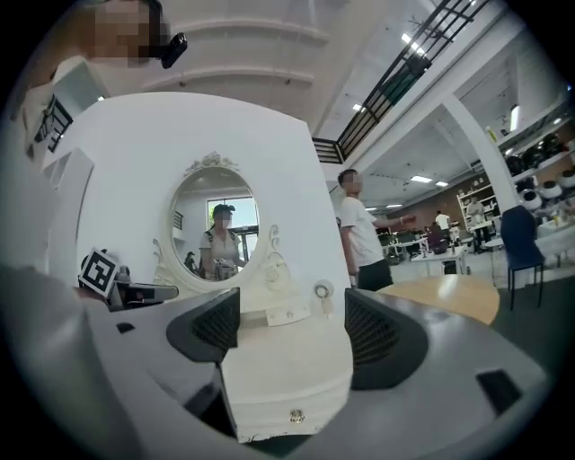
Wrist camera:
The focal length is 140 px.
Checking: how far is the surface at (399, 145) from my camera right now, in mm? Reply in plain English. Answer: Measured from the camera, the surface at (399, 145) is 1797 mm away.
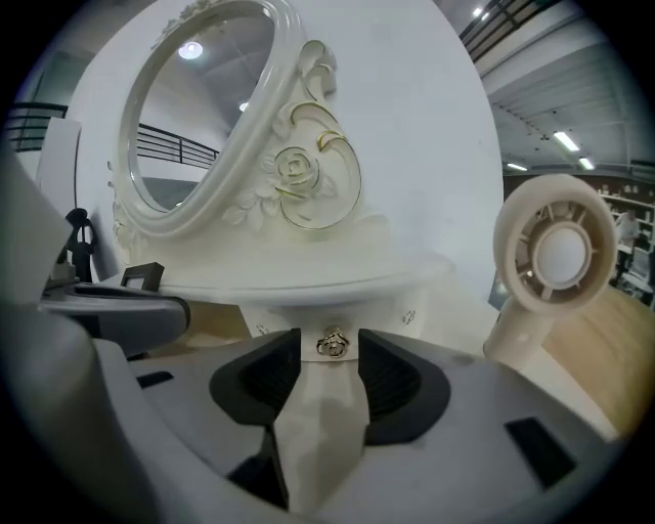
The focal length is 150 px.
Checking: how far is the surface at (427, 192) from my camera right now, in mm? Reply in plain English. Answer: Measured from the camera, the surface at (427, 192) is 211 mm away.
